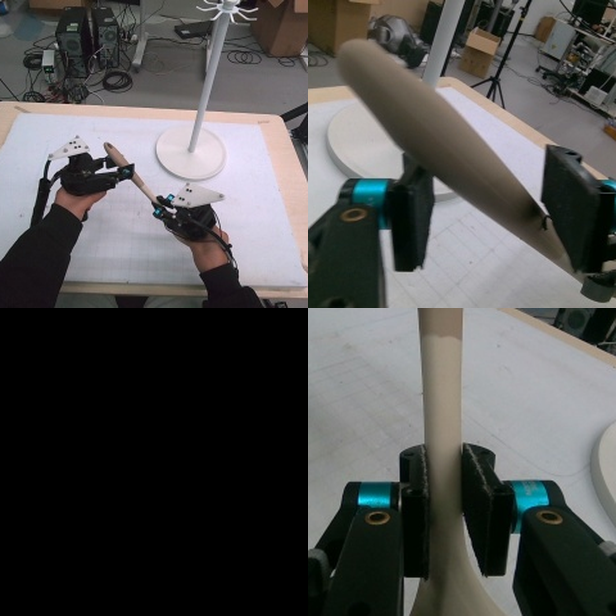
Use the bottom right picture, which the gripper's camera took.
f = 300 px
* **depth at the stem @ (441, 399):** 0.092 m.
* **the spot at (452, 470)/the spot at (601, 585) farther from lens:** The spot at (452, 470).
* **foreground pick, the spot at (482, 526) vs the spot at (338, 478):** The spot at (482, 526).
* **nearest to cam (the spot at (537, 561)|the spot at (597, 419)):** The spot at (537, 561).
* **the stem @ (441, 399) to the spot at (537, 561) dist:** 0.053 m.
